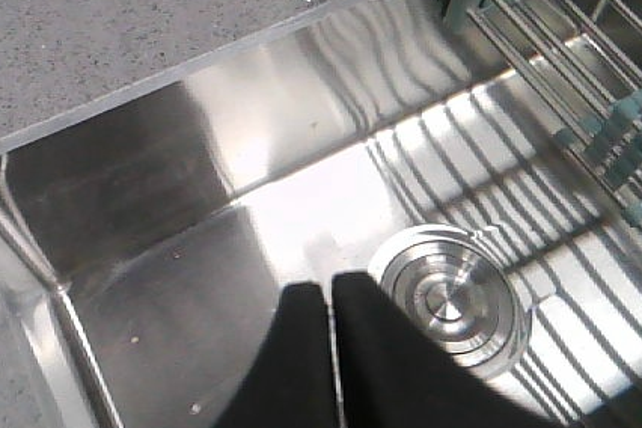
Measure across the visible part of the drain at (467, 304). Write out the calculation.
Actual size ≈ 13.0 cm
Edges: (401, 232), (517, 358)
Size in pixels = √((517 - 401)² + (358 - 232)²) = 171 px
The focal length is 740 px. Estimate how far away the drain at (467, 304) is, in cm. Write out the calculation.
Depth = focal length · actual size / size in pixels = 740 · 13.0 / 171 = 56.3 cm
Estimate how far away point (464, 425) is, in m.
0.072
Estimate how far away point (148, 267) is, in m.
0.591
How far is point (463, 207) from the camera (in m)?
0.627
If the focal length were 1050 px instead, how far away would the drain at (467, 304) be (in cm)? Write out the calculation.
Depth = focal length · actual size / size in pixels = 1050 · 13.0 / 171 = 79.8 cm
